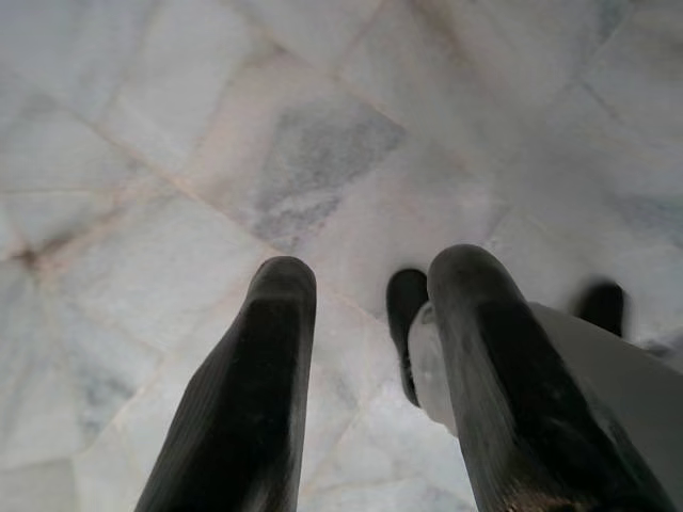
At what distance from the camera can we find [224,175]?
2.038 ft

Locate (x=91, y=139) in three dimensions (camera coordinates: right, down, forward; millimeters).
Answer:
(-373, -171, 629)

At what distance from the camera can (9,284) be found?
64.8 cm

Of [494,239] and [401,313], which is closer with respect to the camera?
[401,313]

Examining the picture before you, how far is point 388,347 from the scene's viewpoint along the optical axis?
0.62 m

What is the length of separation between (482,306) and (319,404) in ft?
1.96

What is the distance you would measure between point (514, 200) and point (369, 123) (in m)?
0.23

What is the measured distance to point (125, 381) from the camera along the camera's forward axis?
64.5cm

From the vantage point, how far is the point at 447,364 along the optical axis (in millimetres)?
94

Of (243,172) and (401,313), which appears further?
(243,172)

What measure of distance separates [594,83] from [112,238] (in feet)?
2.36

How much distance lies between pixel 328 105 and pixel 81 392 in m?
0.56

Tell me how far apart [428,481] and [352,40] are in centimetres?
64.0

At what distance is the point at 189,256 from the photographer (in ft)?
2.07

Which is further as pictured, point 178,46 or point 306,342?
point 178,46

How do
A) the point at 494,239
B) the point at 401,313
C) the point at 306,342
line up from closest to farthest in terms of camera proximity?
the point at 306,342, the point at 401,313, the point at 494,239

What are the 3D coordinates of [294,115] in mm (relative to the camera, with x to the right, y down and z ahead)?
(-73, -198, 611)

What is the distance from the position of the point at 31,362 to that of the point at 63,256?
17.0 centimetres

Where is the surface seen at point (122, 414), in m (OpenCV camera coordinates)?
(-0.336, 0.239, 0.647)

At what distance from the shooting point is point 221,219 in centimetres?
62.5

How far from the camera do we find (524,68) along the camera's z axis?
0.59 meters

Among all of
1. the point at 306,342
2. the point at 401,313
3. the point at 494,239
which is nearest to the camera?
the point at 306,342

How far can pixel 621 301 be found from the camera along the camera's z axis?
59.6 cm
